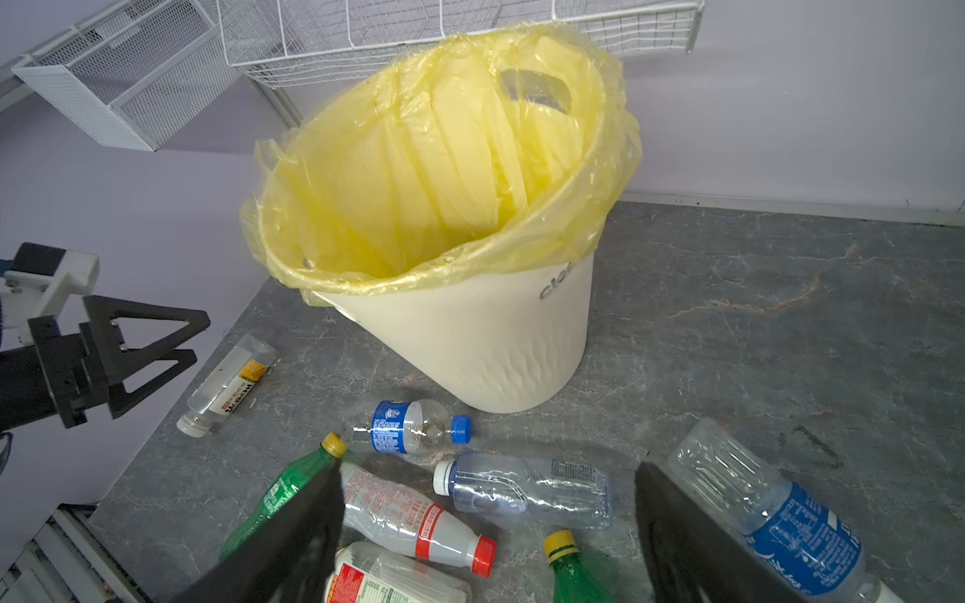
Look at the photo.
Query: If the image were rotated 90 degrees counterclockwise, would the white cap near (x=440, y=478) be below or above the green bottle near (x=289, y=478)?
Options: below | above
Result: above
Query: Of the gripper's left or right sides in the wrist camera view, which one lacks the white cap near (x=440, y=478)?
Options: right | left
Result: right
Query: Would the NumPy slice img[:, :img.shape[1] // 2] include the green bottle near (x=289, y=478)?
Options: yes | no
Result: yes
